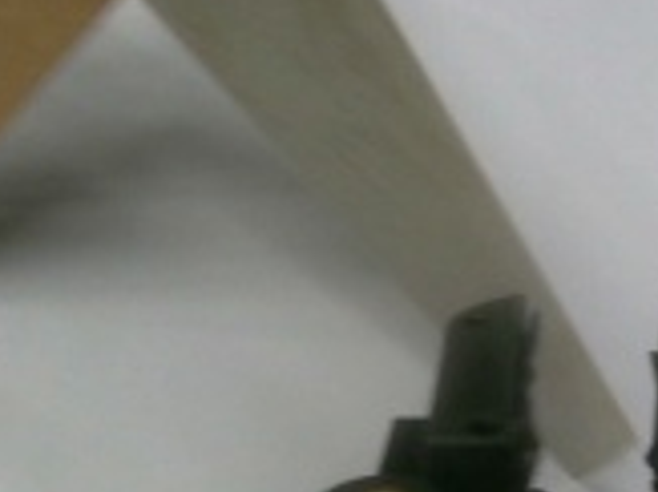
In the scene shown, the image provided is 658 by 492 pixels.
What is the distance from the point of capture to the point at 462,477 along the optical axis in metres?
0.074

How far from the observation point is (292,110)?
103mm

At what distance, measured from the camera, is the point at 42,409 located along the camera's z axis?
233 mm

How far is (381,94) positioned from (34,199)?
205 mm

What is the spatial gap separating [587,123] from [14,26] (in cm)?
17.1

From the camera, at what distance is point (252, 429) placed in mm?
221

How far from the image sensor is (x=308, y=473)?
211mm

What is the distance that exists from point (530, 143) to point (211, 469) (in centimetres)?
14.3

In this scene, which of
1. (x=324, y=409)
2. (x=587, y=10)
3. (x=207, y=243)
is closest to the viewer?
(x=324, y=409)

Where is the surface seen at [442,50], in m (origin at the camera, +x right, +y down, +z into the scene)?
(0.041, -0.069, 0.319)

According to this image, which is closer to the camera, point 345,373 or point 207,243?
point 345,373

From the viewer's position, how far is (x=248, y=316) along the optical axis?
245 millimetres

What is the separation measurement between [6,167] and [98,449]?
0.112 metres

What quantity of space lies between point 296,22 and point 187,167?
199 millimetres

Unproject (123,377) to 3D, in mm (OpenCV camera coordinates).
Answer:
(-51, 34, 237)

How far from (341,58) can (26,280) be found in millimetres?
188

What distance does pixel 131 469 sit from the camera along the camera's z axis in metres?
0.218

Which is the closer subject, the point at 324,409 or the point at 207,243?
the point at 324,409

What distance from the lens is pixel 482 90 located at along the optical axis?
0.990ft

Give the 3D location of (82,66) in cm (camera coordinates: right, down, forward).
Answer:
(-8.1, -6.0, 33.0)

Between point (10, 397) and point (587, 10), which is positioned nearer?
point (10, 397)

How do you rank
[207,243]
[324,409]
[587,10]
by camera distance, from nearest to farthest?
[324,409] → [207,243] → [587,10]

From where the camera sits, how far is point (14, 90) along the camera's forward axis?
203mm
